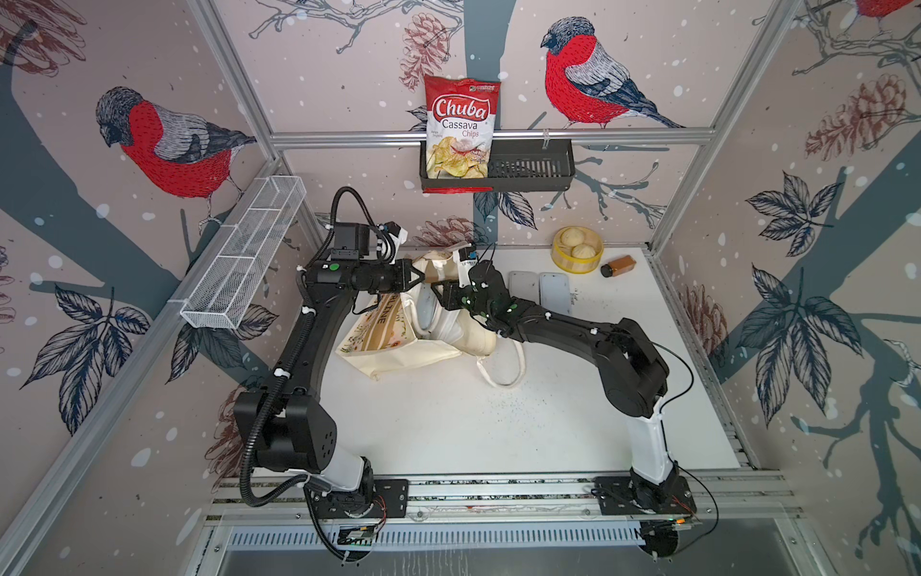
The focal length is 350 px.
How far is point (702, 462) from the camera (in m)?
0.797
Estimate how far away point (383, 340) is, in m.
0.802
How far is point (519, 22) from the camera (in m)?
0.781
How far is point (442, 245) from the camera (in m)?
1.265
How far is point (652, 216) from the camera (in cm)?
118.9
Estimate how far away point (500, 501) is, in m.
0.753
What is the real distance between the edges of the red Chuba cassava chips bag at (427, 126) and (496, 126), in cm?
17.1
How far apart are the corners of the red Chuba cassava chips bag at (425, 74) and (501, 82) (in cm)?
18.4
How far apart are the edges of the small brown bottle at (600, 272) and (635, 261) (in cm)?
12.7
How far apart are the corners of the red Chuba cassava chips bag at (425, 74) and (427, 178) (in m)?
0.239
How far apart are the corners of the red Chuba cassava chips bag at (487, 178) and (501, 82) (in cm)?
22.9
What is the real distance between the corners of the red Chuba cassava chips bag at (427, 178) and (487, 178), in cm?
15.7
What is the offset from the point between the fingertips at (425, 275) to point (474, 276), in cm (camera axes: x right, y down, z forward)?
11.1, 0.1, -8.1
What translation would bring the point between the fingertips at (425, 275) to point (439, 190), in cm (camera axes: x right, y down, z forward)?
1.7, -23.0, 14.7
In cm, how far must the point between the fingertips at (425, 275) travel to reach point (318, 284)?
28.5
